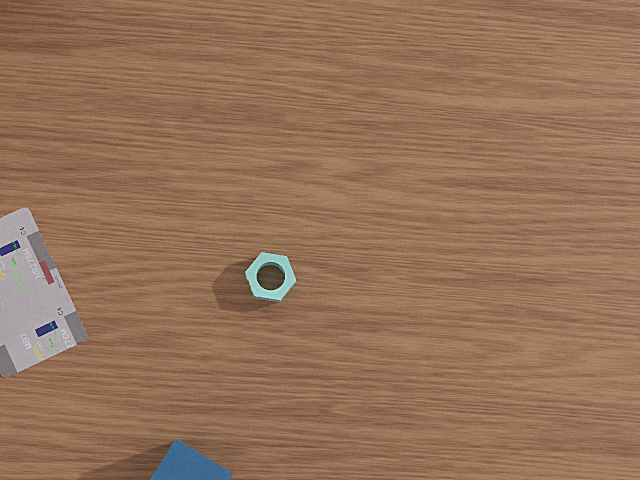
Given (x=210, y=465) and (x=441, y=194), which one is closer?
(x=210, y=465)

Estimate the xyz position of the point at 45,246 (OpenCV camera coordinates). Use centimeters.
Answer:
(-15.9, 0.4, 88.2)

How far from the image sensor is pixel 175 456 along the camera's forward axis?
834mm

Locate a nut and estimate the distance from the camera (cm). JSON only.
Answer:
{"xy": [277, 262], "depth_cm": 87.4}

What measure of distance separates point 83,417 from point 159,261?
0.327 feet

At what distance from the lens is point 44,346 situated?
873 mm

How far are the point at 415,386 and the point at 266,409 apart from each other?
0.287ft

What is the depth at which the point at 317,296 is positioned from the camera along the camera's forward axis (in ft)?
2.909

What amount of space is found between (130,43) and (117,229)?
0.367ft

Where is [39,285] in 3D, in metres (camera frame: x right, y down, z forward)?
(-0.162, 0.026, 0.878)

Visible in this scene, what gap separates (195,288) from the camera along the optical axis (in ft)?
2.899

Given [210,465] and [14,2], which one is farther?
[14,2]

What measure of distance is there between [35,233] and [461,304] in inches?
9.91

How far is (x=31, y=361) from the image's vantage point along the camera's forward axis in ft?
2.860

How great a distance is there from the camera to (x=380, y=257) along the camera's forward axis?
35.11 inches

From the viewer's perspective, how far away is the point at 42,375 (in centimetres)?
87.2

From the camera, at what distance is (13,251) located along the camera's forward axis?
0.880m
